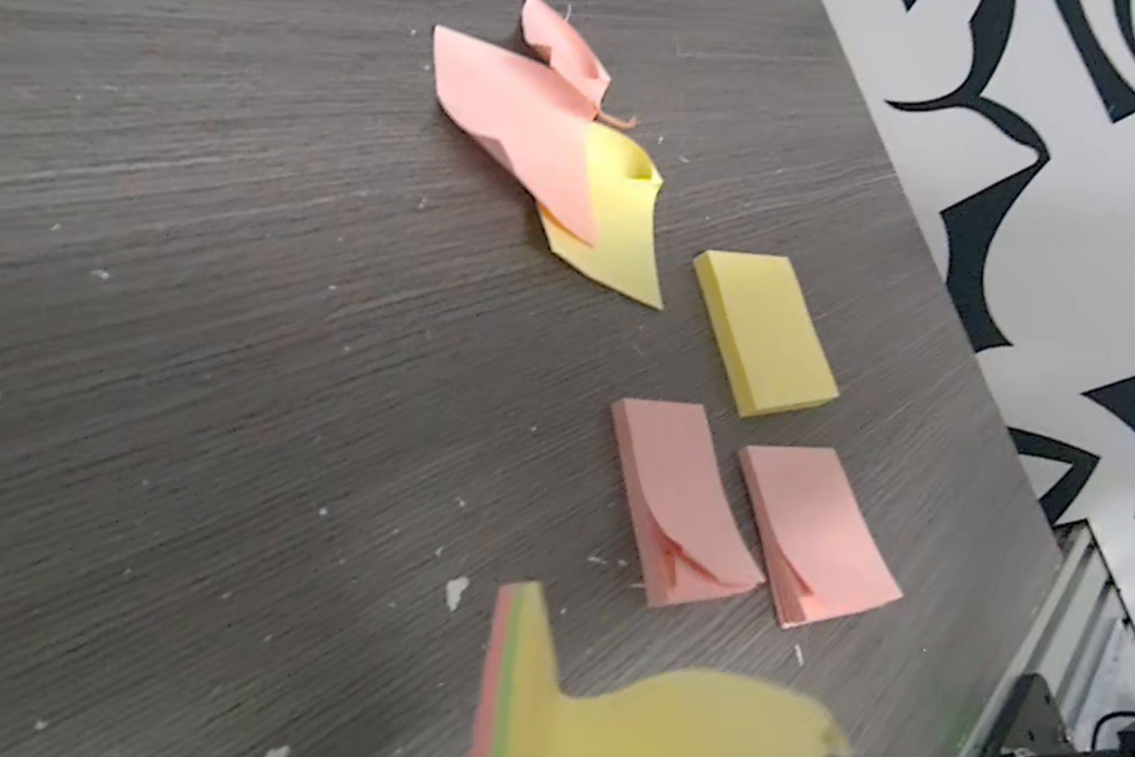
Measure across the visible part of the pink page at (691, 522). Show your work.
Actual span ≈ 7.5 cm
Opposite edges: (668, 402), (706, 598)
Apparent span = √((706 - 668)² + (598 - 402)²) = 200 px
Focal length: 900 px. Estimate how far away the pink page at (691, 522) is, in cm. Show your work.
Distance from the camera = focal length × actual span / apparent span = 900 × 7.5 / 200 = 33.8 cm
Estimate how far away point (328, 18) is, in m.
0.32
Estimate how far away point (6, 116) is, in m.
0.23
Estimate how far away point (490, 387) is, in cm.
31.8
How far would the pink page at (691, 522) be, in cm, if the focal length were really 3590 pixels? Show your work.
Distance from the camera = focal length × actual span / apparent span = 3590 × 7.5 / 200 = 134.6 cm
